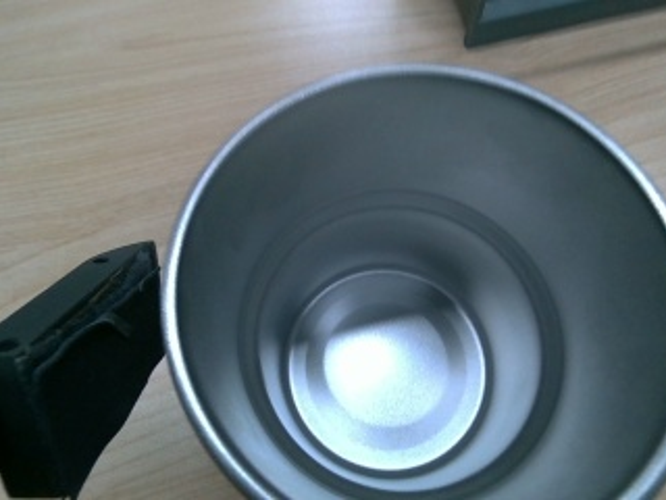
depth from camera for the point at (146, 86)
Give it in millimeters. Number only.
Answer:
192
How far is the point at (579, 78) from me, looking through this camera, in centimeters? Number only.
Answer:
18.6
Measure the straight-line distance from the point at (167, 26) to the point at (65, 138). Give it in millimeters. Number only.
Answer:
71
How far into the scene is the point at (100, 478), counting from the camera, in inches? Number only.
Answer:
5.2
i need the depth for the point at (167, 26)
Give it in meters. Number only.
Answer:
0.207
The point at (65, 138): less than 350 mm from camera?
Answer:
yes
